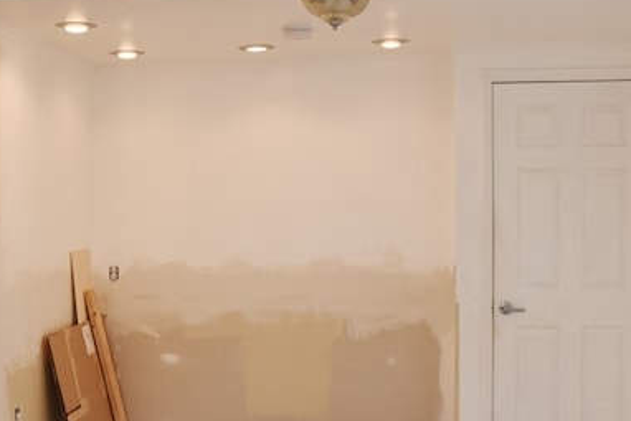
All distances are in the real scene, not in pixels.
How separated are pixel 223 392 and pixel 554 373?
179 centimetres

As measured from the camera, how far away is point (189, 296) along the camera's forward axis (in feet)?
17.1

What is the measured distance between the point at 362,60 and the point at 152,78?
1.19m

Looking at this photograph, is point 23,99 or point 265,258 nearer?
point 23,99

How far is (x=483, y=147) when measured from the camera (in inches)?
190

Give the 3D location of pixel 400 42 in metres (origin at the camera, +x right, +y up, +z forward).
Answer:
(0.42, 0.84, 4.71)

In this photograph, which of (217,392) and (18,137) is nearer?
(18,137)

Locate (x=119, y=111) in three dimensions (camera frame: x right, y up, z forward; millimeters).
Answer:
(-1124, 570, 5254)

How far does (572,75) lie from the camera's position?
4819mm

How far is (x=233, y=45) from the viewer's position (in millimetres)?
4664

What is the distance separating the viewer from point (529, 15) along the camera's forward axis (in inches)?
162

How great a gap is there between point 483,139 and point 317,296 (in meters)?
1.23

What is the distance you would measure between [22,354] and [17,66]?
4.41 ft

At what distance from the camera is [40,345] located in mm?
4442

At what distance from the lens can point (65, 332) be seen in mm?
4653

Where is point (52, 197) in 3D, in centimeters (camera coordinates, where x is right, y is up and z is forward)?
(-135, 7, 465)

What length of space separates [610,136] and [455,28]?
3.48 ft

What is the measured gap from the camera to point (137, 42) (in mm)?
4505

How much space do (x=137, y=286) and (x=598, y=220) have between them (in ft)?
8.28

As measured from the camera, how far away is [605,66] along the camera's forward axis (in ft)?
15.8

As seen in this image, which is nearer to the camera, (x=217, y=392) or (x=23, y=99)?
(x=23, y=99)
